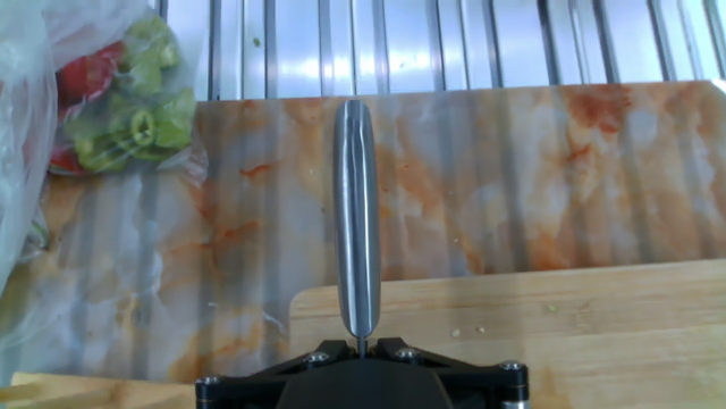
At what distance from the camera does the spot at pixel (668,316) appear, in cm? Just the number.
30
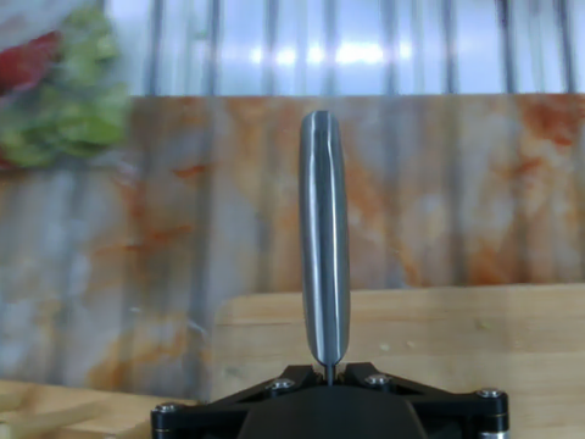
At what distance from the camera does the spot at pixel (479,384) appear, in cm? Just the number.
30
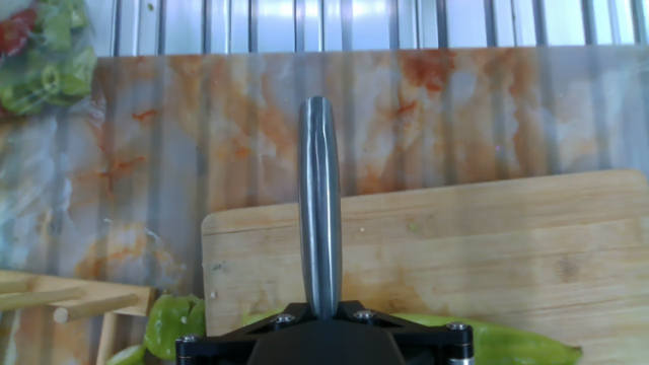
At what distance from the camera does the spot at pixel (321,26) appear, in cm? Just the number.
39
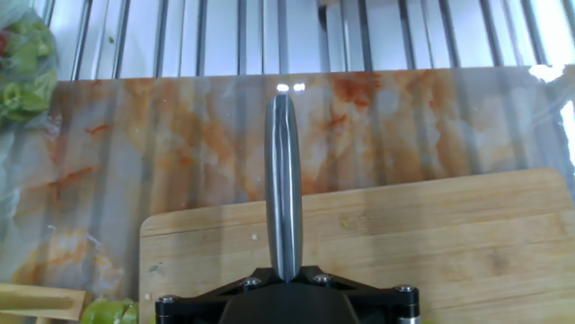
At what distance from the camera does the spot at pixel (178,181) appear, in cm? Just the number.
35
